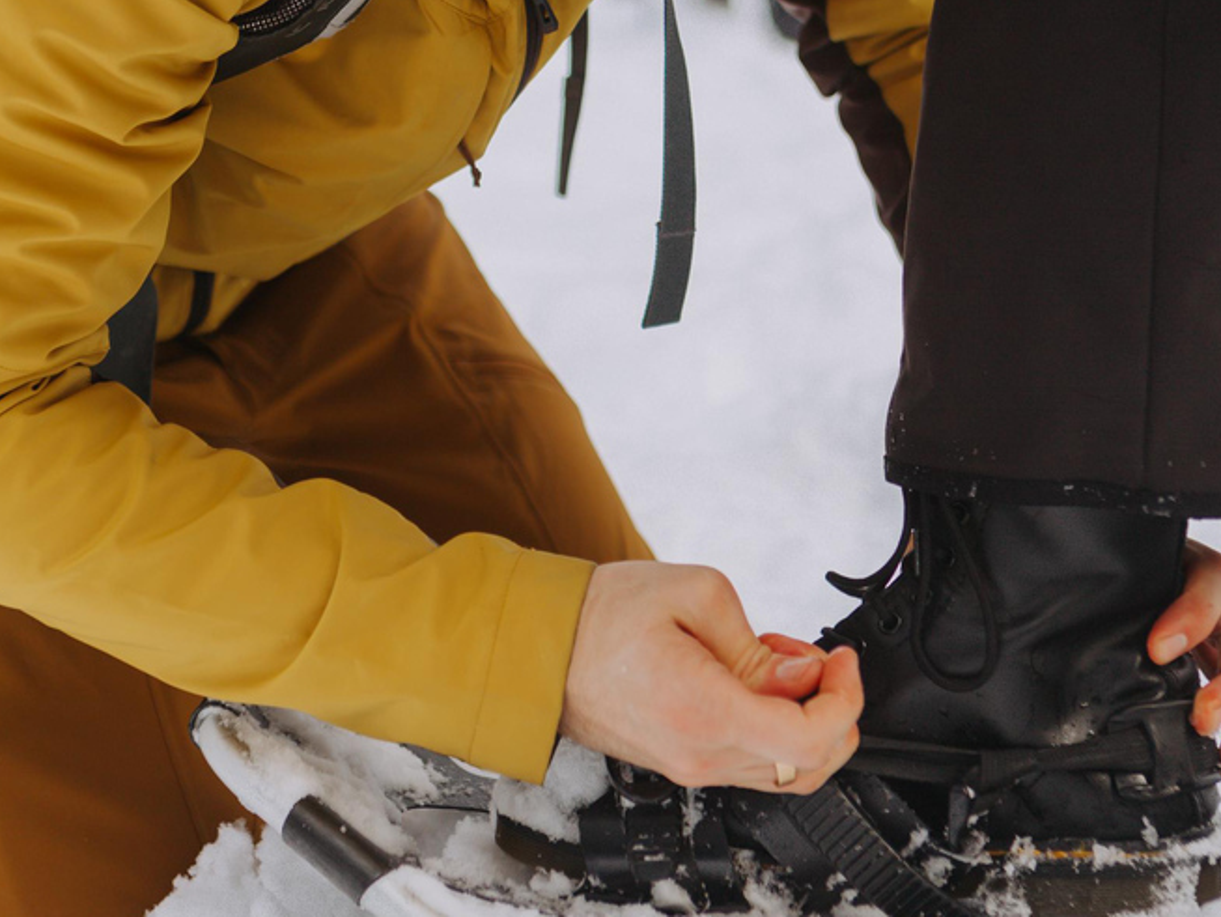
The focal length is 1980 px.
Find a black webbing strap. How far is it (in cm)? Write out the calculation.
Pixel: (1109, 751)
Edges: (848, 766), (1214, 747)
Size in the image = sqrt((1214 - 848)**2 + (766 - 747)**2) = 366 px
True size ~ 15.2 cm
Distance from the camera = focal length * true size / size in the image = 1980 * 15.2 / 366 = 82.2 cm
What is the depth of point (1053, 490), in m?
0.79
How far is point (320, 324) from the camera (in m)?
1.14
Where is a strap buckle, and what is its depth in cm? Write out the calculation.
Pixel: (1169, 753)
Edges: (1137, 706), (1193, 789)
Size in the image = sqrt((1193 - 1137)**2 + (789 - 706)**2) = 100 px
True size ~ 4.1 cm
Distance from the camera = focal length * true size / size in the image = 1980 * 4.1 / 100 = 81.2 cm
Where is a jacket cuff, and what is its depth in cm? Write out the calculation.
Pixel: (531, 665)
Edges: (505, 774), (555, 555)
Size in the image = sqrt((555 - 505)**2 + (774 - 555)**2) = 225 px
True size ~ 8.9 cm
Distance from the camera = focal length * true size / size in the image = 1980 * 8.9 / 225 = 78.3 cm
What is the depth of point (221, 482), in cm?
80.3
